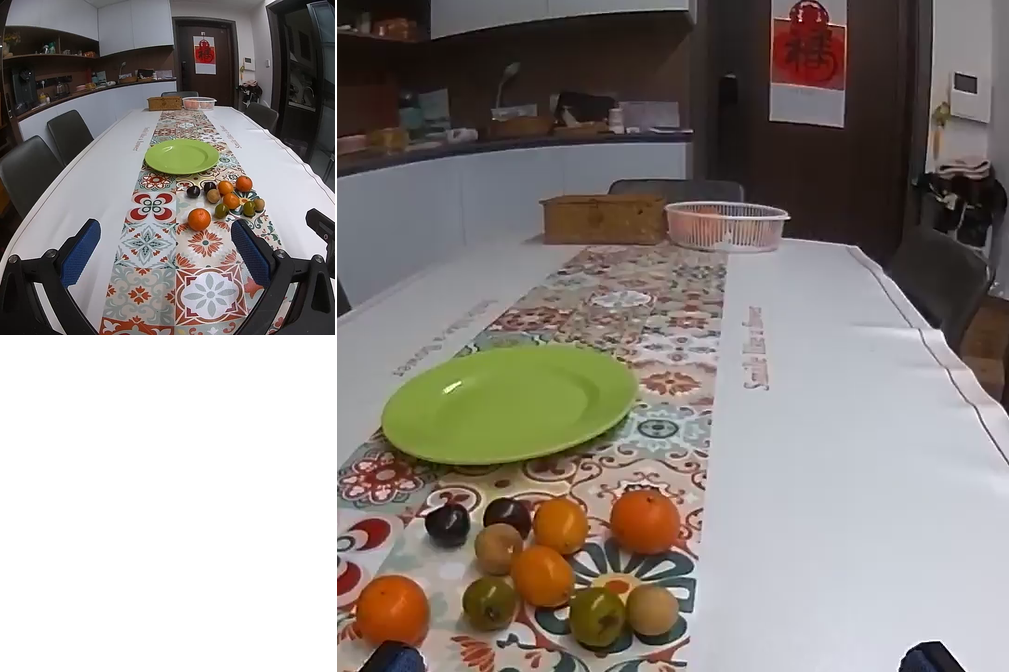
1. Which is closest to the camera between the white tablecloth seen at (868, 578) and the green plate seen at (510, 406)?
white tablecloth
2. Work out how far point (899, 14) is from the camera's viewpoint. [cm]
217.0
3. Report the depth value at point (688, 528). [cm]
33.9
